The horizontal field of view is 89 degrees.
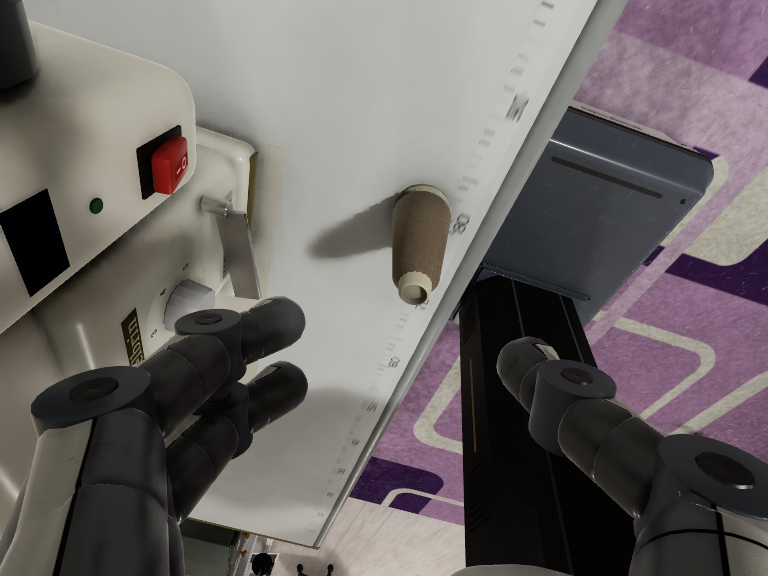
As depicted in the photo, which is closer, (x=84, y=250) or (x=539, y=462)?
(x=84, y=250)

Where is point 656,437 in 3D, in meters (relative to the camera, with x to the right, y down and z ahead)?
(0.055, 0.030, 0.078)

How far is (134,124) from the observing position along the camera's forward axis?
176 mm

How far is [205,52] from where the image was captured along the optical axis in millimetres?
282

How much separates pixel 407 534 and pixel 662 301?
2.361 meters

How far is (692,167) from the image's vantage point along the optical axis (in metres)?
0.802

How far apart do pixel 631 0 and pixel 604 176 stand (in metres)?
0.380

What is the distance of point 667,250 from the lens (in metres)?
1.157

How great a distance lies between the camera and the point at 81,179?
152mm

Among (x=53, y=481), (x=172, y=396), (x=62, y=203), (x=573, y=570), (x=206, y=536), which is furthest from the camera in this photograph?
(x=206, y=536)

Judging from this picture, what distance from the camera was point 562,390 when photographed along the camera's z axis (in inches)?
3.71

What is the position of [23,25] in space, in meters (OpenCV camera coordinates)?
(-0.131, -0.095, 0.142)

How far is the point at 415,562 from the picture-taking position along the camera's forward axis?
308.3 cm

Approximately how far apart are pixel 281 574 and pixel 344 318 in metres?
4.352

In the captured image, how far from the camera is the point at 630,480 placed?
77mm

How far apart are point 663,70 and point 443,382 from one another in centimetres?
124.0

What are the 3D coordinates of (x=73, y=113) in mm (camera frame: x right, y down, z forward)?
(-119, -67, 151)

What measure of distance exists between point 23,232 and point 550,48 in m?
0.296

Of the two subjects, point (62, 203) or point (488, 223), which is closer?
point (62, 203)

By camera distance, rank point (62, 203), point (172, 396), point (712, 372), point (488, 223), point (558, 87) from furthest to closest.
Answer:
point (712, 372) > point (488, 223) > point (558, 87) > point (62, 203) > point (172, 396)

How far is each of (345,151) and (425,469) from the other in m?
2.144

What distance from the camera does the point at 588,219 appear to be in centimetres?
85.4

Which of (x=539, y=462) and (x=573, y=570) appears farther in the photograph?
(x=539, y=462)
